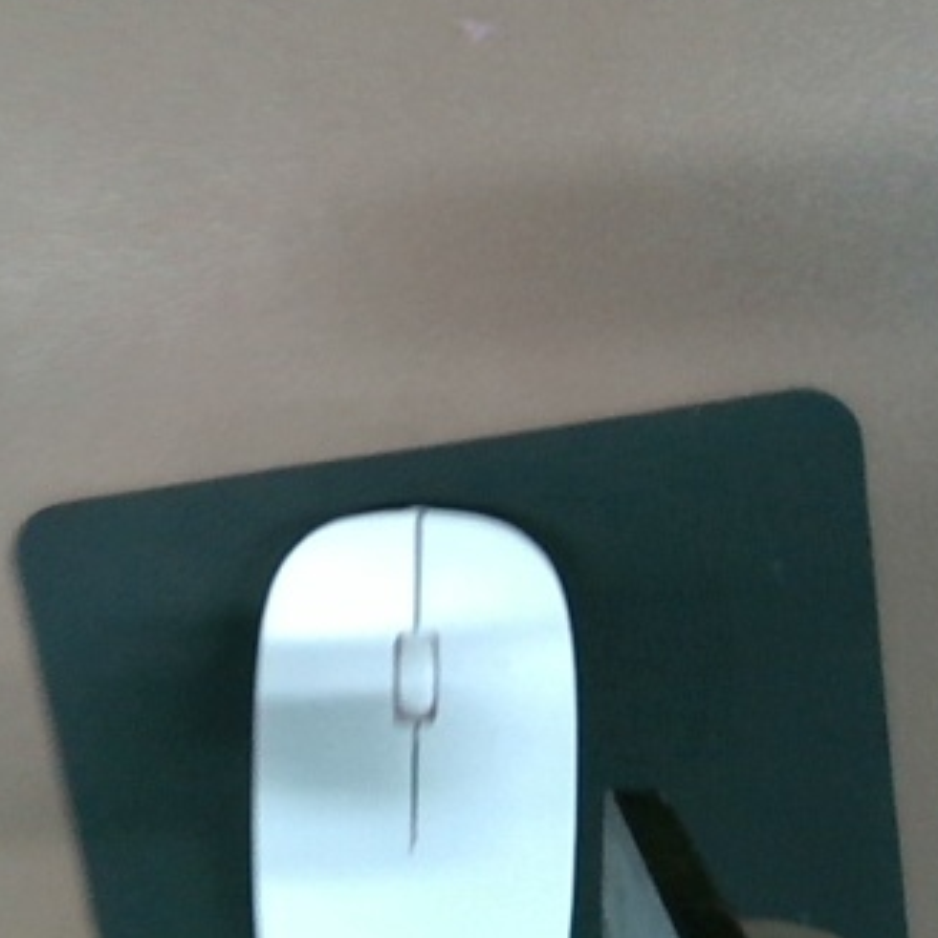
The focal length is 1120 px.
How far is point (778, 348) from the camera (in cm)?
20.4
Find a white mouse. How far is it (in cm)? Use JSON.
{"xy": [411, 787], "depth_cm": 19.3}
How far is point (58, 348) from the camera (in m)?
0.21
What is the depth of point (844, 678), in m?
0.21
